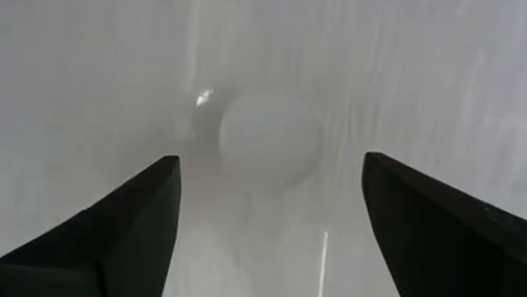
Prompt: Give the along-axis distance from the fingertip plane to the spot near (269, 139).
Response: Roughly 3.1 cm ahead of the tips.

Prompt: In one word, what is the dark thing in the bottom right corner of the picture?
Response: Finger

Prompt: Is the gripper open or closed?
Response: It is open.

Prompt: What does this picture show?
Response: A blurry close-up shows a pale round white object on a shiny light grey surface, with two dark gripper fingers reaching in from the bottom corners.

